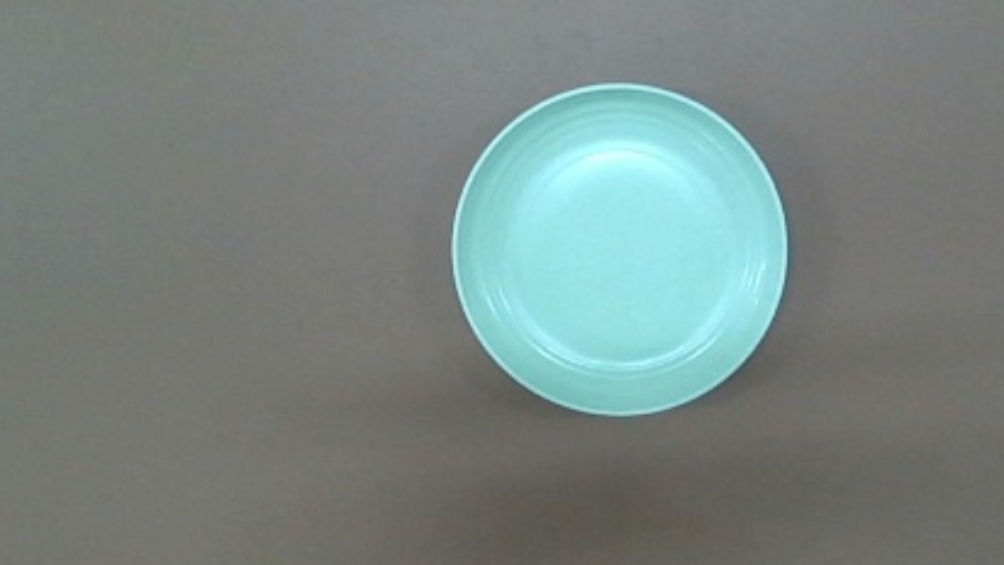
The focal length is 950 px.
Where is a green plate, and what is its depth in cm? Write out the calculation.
Position in the image: (620, 220)
Opposite edges: (454, 250), (785, 250)
Size in pixels = 785 - 454 = 331 px
Actual size ~ 19.6 cm
Depth = focal length * actual size / size in pixels = 950 * 19.6 / 331 = 56.3 cm
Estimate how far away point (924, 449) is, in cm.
59.5
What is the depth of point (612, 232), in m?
0.578
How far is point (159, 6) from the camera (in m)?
0.569
